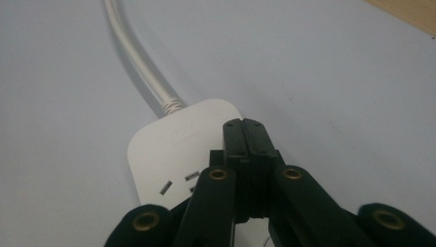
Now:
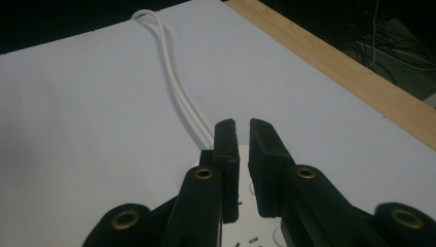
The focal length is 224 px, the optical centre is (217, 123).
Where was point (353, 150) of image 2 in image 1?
[388, 93]
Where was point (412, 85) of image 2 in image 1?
out of view
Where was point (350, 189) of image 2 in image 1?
[386, 153]
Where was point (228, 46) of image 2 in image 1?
out of view
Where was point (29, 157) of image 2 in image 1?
out of view
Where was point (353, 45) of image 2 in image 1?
out of view
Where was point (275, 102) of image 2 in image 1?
[267, 34]
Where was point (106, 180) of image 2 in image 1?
[20, 172]
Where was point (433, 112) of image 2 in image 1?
out of view
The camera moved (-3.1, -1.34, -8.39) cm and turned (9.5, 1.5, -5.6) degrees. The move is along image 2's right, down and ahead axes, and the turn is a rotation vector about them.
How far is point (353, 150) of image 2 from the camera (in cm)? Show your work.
In image 1: (388, 93)
Lens distortion: small
Corrected for the turn = (388, 93) rotated by (-9.5, -1.5, 5.6) degrees = (379, 147)
Shift in x = 379 - 353 = 26 px
Pixels from centre = 379 - 217 = 162 px
Depth = (focal length * move right - pixels from centre * move ahead) / shift = (224 * (-3.1) - 162 * (-8.39)) / 26 = (-694.4 - (-1359.18)) / 26 = 664.78 / 26 = 25.6 cm
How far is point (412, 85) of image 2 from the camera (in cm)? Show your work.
In image 1: out of view, so can't triangulate
Depth by eye ≈ 141.3 cm
